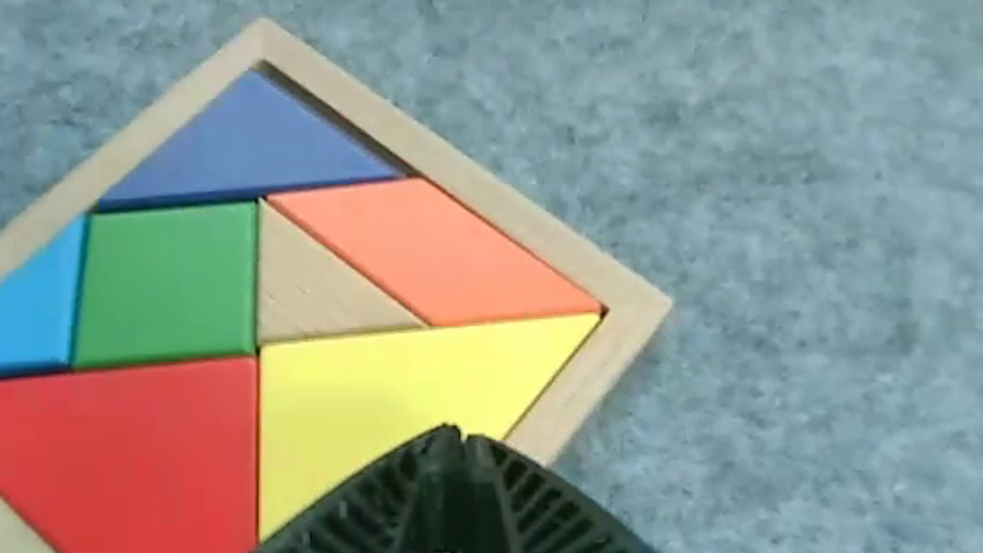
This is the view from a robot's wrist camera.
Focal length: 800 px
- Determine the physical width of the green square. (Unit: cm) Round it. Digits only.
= 3
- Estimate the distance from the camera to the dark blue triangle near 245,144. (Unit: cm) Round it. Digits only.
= 18
